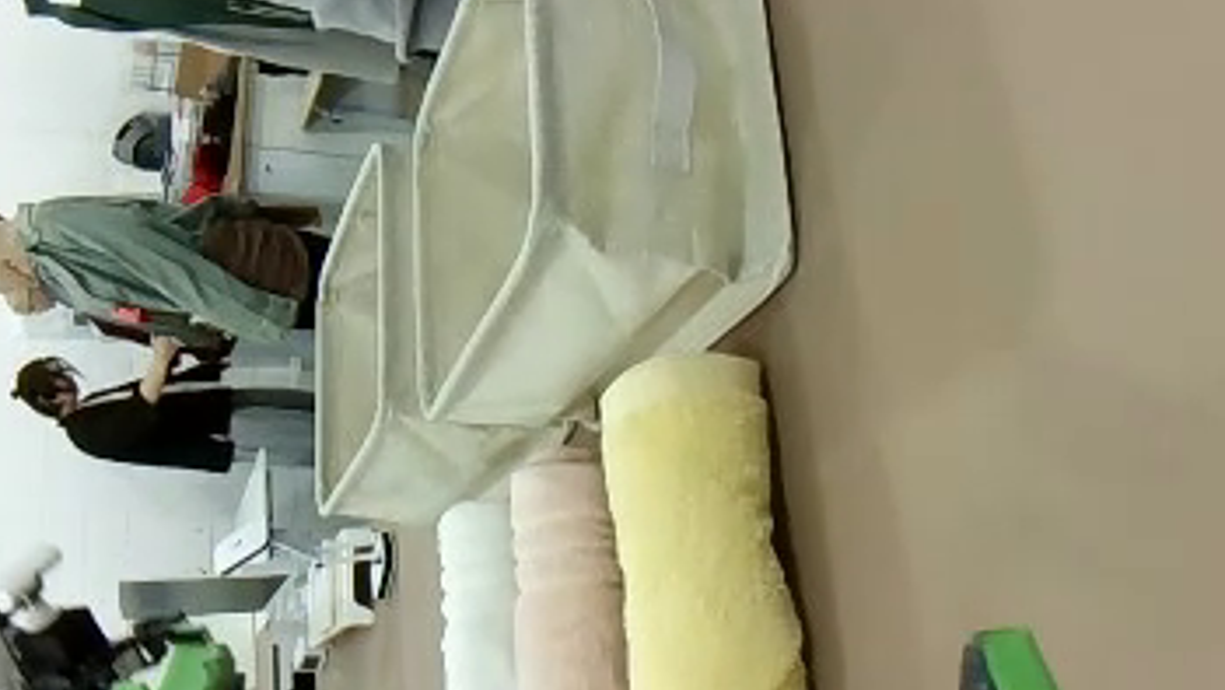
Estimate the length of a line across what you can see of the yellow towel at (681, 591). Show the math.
Real size ≈ 7.5 cm
Edges: (624, 597), (784, 583)
Apparent size = √((784 − 624)² + (597 − 583)²) = 161 px
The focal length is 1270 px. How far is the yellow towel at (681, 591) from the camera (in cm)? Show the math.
Distance from the camera = focal length × real size ÷ apparent size = 1270 × 7.5 ÷ 161 = 59.2 cm
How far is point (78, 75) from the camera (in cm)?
516.2
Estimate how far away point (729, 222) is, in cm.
59.5
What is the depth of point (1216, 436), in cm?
35.0
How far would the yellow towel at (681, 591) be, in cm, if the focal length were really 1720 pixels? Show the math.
Distance from the camera = focal length × real size ÷ apparent size = 1720 × 7.5 ÷ 161 = 80.1 cm
